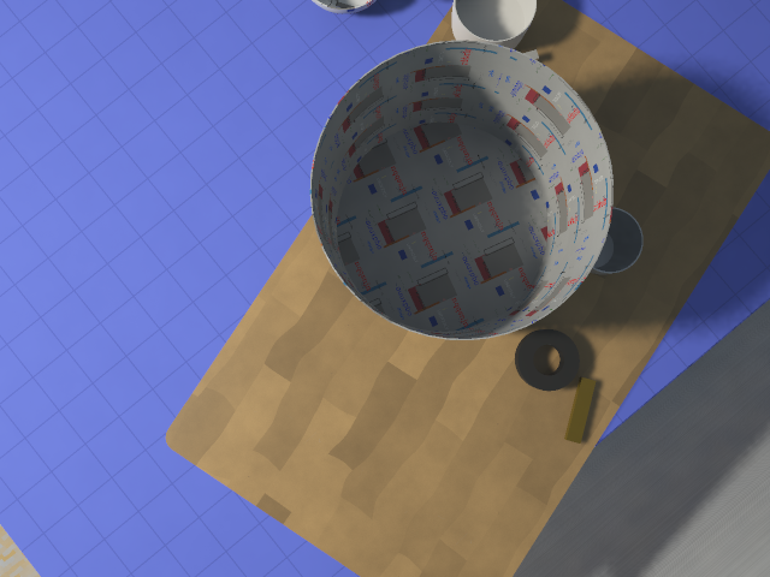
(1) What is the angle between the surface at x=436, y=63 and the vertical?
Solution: 1°
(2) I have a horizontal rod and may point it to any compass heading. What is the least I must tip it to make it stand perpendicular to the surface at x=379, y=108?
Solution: 2°
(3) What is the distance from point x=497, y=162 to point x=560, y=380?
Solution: 238 mm
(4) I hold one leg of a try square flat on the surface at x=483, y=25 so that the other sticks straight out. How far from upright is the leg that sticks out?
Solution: 0°
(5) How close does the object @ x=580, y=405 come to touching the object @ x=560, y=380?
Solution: 9 mm
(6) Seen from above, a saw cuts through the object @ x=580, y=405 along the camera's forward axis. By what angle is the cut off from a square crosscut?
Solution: 75°
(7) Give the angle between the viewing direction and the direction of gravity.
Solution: 4°
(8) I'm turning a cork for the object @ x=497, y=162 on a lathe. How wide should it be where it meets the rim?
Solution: 237 mm
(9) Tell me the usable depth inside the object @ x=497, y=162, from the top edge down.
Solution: 195 mm
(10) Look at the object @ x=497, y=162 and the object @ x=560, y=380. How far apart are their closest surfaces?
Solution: 32 mm
